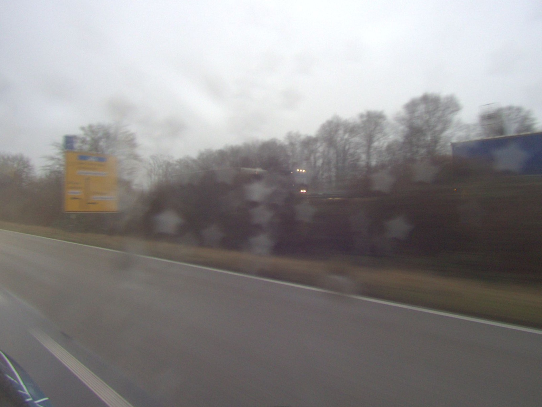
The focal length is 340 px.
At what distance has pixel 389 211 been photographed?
10.9m

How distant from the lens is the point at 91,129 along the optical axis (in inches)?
1457

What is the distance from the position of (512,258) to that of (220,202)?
11.6 metres

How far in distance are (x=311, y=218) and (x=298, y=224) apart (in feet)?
3.25

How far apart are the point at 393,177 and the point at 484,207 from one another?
8.91 ft

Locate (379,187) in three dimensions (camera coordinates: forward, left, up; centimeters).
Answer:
(1093, -356, 52)

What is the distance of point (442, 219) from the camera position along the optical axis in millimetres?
9557

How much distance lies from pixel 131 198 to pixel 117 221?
8.44 feet

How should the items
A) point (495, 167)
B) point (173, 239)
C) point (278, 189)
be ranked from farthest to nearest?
point (173, 239)
point (278, 189)
point (495, 167)

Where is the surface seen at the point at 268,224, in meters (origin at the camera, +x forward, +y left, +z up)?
(14.23, 0.10, -0.85)

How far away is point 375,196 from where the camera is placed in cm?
1136

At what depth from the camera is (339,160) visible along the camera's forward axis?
72.7 ft

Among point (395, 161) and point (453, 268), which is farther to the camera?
point (395, 161)

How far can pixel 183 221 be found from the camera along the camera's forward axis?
1839 cm

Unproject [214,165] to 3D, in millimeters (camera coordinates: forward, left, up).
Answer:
(18861, 3145, 2044)

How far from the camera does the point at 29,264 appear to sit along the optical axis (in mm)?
9504

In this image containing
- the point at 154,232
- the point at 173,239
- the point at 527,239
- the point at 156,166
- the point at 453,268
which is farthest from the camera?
the point at 156,166

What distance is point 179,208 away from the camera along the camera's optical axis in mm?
18419

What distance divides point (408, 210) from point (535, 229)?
10.8 feet

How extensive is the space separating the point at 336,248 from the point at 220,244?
6.60 m

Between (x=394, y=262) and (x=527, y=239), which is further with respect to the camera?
(x=394, y=262)

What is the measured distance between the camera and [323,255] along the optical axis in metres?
12.2

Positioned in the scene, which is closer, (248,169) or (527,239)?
(527,239)
